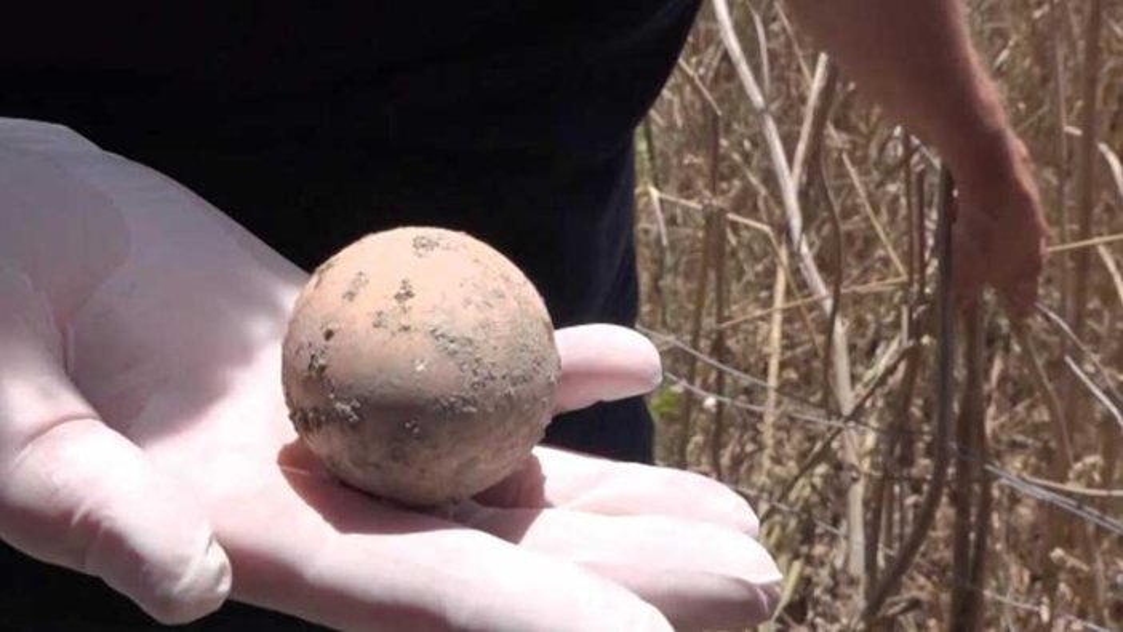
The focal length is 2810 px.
straight-line distance the round beige egg at column 419, row 365 to pixel column 67, row 210: 0.067m
measured depth of the round beige egg at column 419, row 365: 0.476m
sensor-to-pixel column 67, row 210 distance: 0.484m
sensor-to-pixel column 309, row 404 distance: 0.480m
pixel column 245, row 127 camera distance: 0.514m
pixel column 389, row 471 range from camera: 0.476m
